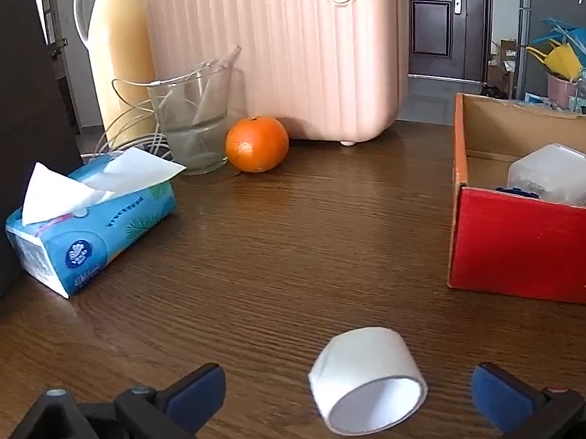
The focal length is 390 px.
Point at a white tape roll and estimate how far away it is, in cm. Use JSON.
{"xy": [368, 380], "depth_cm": 13.8}
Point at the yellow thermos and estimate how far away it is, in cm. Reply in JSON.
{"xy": [115, 41], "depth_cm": 39.6}
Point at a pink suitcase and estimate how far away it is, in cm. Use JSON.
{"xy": [284, 41], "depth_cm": 34.9}
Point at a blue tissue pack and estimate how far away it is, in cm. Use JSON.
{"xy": [89, 230], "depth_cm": 24.3}
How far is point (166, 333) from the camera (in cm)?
21.5
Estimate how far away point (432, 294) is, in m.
0.235
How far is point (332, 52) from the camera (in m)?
0.347
